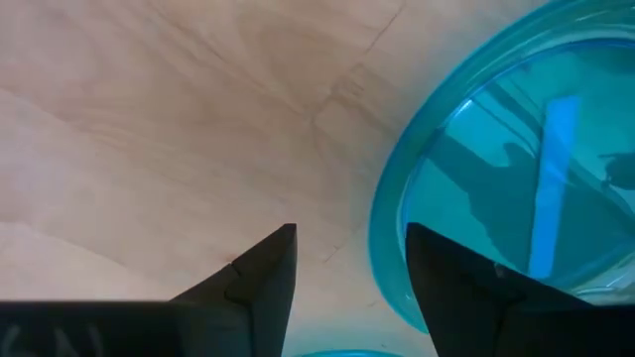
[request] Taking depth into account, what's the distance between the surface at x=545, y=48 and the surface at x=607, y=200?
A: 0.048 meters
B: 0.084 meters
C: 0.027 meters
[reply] B
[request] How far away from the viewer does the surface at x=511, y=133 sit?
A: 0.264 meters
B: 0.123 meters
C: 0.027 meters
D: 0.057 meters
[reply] B
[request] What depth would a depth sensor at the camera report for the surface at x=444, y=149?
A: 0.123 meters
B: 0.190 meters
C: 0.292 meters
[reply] A
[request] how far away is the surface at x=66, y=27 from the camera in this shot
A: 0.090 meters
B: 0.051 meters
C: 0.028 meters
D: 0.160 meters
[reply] A
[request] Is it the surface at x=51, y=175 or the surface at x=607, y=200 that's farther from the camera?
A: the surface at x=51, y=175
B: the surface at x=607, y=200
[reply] B
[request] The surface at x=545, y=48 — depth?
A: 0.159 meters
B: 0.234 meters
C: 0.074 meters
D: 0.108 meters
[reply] D
